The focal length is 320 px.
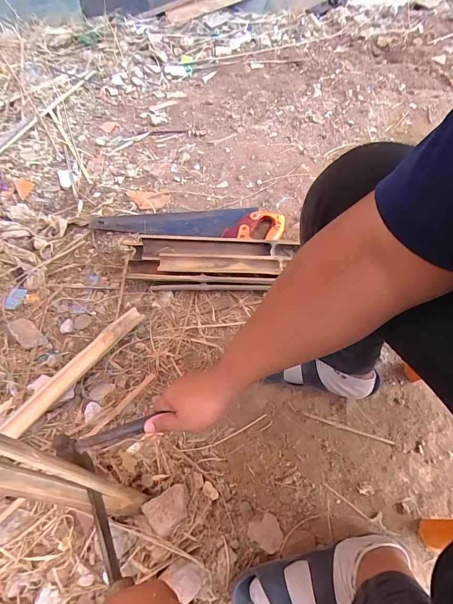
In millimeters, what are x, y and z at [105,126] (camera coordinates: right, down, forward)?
(-466, -679, 1243)

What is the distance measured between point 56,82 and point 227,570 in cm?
180.2

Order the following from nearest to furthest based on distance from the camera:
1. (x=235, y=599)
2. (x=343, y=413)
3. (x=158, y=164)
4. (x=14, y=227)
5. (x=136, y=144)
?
(x=235, y=599) → (x=343, y=413) → (x=14, y=227) → (x=158, y=164) → (x=136, y=144)

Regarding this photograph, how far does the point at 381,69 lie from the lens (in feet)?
5.035

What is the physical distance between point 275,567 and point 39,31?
2330 mm

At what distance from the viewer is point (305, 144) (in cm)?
114.7

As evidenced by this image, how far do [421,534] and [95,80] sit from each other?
1890 mm

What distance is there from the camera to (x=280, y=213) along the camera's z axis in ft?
3.023

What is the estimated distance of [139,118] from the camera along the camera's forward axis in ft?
4.209

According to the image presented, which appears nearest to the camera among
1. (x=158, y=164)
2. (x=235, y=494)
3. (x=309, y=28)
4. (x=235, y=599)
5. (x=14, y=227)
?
(x=235, y=599)

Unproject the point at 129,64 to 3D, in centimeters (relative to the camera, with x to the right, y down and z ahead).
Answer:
(-44.9, -110.1, 149.0)

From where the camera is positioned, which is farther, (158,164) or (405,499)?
(158,164)

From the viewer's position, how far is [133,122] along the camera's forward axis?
49.84 inches

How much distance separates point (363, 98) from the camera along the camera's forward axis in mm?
1331

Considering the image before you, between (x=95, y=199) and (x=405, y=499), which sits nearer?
(x=405, y=499)

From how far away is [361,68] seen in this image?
151.6 cm

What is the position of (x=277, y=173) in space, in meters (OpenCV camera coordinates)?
(0.166, -0.417, 1.041)

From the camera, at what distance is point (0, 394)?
0.624 metres

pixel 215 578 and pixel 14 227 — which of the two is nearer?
pixel 215 578

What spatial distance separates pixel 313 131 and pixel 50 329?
3.638 ft

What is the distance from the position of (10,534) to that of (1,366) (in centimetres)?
30.3

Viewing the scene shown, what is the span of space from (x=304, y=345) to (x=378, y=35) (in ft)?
7.219

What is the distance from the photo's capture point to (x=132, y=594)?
0.303 m
